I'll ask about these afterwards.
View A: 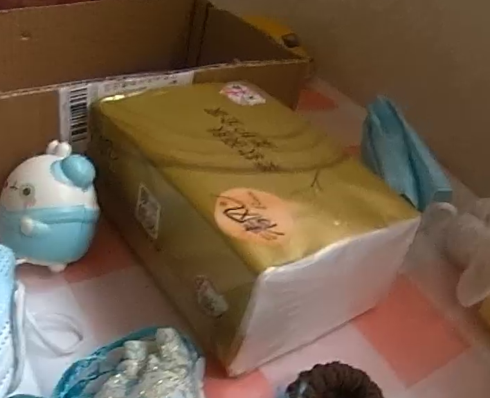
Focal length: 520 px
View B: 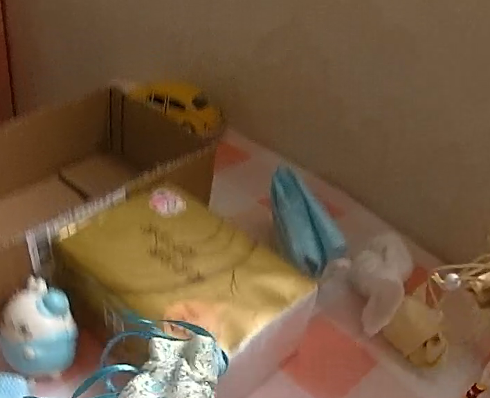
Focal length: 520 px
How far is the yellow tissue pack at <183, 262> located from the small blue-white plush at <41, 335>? about 8.9 centimetres
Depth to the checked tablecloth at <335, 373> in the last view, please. about 31.2 centimetres
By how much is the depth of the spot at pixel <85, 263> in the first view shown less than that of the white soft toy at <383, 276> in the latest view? 10.2 centimetres
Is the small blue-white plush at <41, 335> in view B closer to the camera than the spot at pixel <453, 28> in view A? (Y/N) Y
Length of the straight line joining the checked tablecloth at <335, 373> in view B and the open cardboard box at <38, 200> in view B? about 27.3 centimetres
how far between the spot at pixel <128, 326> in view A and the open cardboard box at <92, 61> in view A about 23.5 centimetres
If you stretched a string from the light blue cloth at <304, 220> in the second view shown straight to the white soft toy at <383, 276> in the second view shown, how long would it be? about 6.8 centimetres
